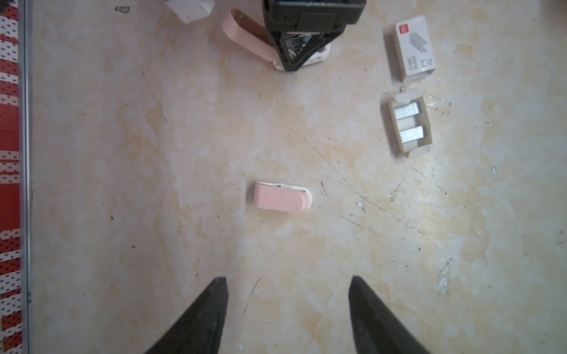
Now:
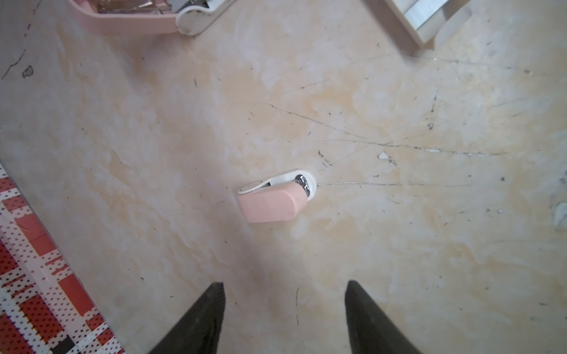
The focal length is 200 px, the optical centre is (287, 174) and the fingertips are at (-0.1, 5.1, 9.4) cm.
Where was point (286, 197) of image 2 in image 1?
[299, 197]
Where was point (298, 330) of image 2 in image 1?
[241, 318]
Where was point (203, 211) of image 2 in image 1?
[213, 184]
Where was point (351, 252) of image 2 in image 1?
[314, 263]
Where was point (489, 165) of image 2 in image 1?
[415, 237]
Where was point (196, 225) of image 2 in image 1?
[199, 192]
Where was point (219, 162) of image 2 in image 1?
[247, 154]
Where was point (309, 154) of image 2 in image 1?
[314, 180]
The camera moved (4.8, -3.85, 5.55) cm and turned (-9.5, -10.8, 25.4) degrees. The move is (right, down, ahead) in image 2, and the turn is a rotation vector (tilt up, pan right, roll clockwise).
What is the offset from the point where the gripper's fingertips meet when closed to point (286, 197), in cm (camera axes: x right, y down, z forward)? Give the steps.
Same point in image 1: (299, 197)
Lens distortion: small
Without the rotation = (299, 197) rotated by (9.5, 10.8, -25.4) degrees = (338, 149)
Disparity in x = 338 - 286 = 52 px
Pixels from centre = 338 - 287 = 51 px
Depth = (focal length * move right - pixels from centre * move ahead) / disparity = (200 * 4.8 - 51 * 5.55) / 52 = (960 - 283.05) / 52 = 676.95 / 52 = 13.0 cm
Right of the camera = (x - centre x) * depth / focal length = (286 - 287) * 13.0 / 200 = -0.1 cm
Down from the camera = (y - centre y) * depth / focal length = (197 - 174) * 13.0 / 200 = 1.5 cm
From the fingertips = (right, down, depth) - fingertips = (-0.1, 1.5, 13.0) - (-0.1, 5.1, 9.4) = (0.0, -3.6, 3.6) cm
Is that point where the fingertips would close? no
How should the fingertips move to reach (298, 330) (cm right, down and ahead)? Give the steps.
Same point in image 1: (241, 318)
Lens distortion: small
Without the rotation = (241, 318) rotated by (9.5, 10.8, -25.4) degrees = (334, 271)
Disparity in y = 271 - 330 = -59 px
Pixels from centre = 271 - 174 = 97 px
Depth = (focal length * move down - pixels from centre * move ahead) / disparity = (200 * (-3.85) - 97 * 5.55) / (-59) = (-770 - 538.35) / (-59) = -1308.35 / (-59) = 22.2 cm
Right of the camera ~ 1.1 cm
Down from the camera ~ 16.2 cm
From the fingertips = (right, down, depth) - fingertips = (1.1, 16.2, 22.2) - (-0.1, 5.1, 9.4) = (1.2, 11.1, 12.8) cm
Is that point where the fingertips would close? no
